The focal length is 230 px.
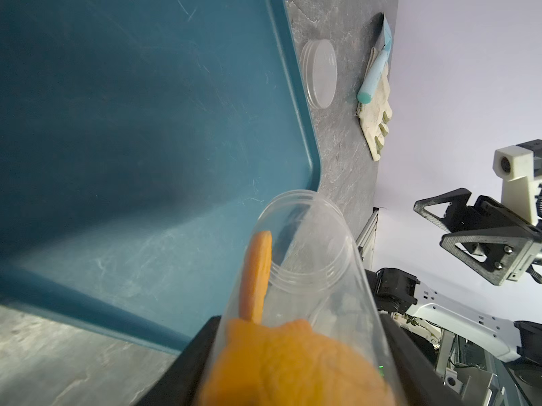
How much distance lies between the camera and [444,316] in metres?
0.41

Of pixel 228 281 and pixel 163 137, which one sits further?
pixel 228 281

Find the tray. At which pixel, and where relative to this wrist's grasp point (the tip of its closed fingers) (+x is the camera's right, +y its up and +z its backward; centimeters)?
(124,123), offset (-7.8, 8.4, -1.8)

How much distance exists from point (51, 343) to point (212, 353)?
93 mm

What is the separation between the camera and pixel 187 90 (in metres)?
0.14

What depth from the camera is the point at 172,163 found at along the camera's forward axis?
13.6 centimetres

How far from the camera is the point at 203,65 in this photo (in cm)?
14.0

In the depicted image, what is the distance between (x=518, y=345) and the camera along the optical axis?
0.37 meters

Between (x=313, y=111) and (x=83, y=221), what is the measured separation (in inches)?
9.21

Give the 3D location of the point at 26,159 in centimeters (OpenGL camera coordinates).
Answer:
(-8.8, 1.5, -9.2)

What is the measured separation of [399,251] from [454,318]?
39.9 cm

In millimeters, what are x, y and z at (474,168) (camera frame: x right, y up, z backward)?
(565, 88, -577)

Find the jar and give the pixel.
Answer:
[317, 246]

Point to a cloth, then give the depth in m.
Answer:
(377, 116), 0.494 m

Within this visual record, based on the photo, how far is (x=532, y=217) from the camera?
0.714 feet

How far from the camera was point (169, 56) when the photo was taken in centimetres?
12.3

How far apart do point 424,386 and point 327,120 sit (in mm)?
289

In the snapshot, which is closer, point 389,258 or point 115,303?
point 115,303

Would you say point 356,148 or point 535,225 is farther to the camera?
point 356,148

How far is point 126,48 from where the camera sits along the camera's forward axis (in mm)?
109
